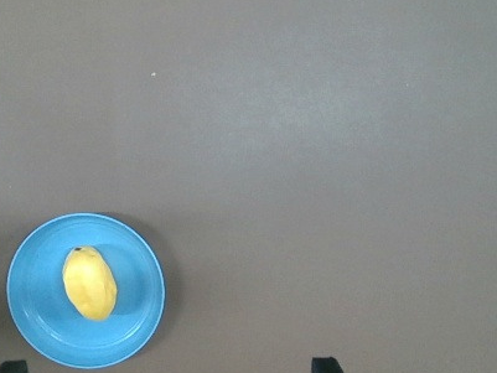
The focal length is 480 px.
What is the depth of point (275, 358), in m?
0.61
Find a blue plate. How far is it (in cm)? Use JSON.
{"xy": [79, 342], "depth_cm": 61.1}
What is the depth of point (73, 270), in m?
0.55
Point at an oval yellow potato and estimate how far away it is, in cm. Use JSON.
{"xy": [91, 286], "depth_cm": 54.6}
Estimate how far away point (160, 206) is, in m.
0.60
